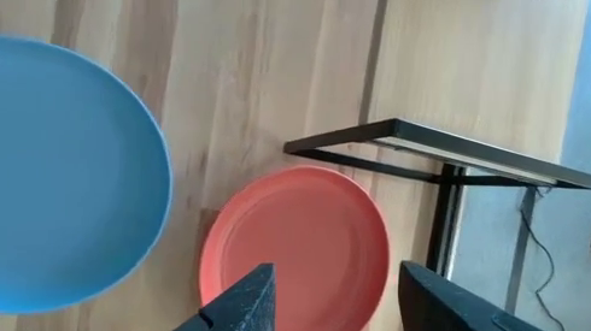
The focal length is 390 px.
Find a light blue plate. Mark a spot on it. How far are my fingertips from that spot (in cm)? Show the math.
Where the fingertips would meet: pixel (342, 279), depth ≈ 10.9 cm
Light blue plate: pixel (40, 167), depth ≈ 30.7 cm
Forward = object depth - fingertip depth = 30.7 - 10.9 = 19.8 cm
Right of the fingertips ≈ -21.9 cm
Down from the fingertips ≈ -5.4 cm
Straight-line distance = sqrt(forward^2 + right^2 + down^2) = sqrt(19.8^2 + (-21.9)^2 + (-5.4)^2) = 30.0 cm
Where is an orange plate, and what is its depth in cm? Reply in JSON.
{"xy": [300, 223], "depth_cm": 39.7}
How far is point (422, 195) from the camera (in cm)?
46.3
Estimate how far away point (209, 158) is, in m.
0.360
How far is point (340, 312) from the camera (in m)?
0.417
